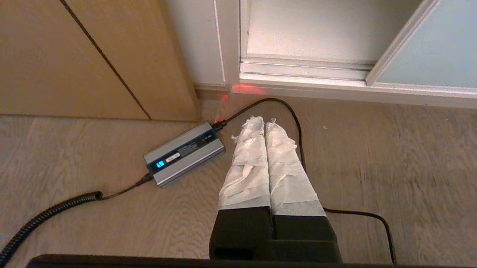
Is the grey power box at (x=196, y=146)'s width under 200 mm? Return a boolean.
true
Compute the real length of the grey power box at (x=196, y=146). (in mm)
215 mm
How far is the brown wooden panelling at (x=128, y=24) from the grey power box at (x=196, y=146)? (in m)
0.369 m
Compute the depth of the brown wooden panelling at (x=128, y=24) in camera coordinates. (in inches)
17.1 in
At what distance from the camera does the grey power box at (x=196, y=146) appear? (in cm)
71.5 cm
